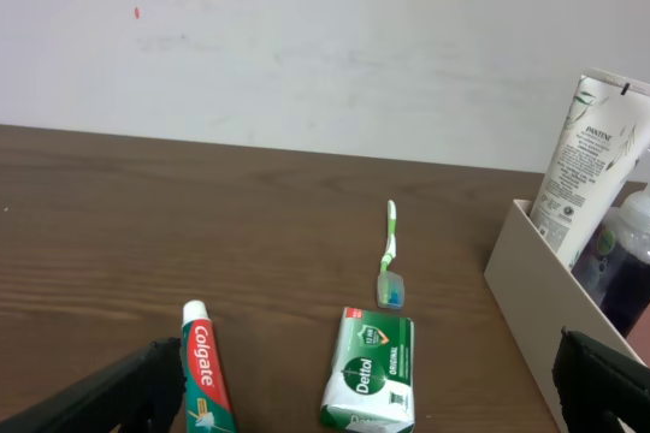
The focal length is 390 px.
(1) Looking across the image horizontally, which side of the gripper fingers is the toothpaste tube at (x=205, y=354) on?
(A) left (B) right
Solution: (A)
(2) In the picture, does the path from the spray bottle at (x=630, y=260) to the toothpaste tube at (x=205, y=354) go down or up?
(A) up (B) down
Solution: (B)
(3) Is the spray bottle at (x=630, y=260) found to the left or right of the toothpaste tube at (x=205, y=354) in this wrist-cam image?
(A) left (B) right
Solution: (B)
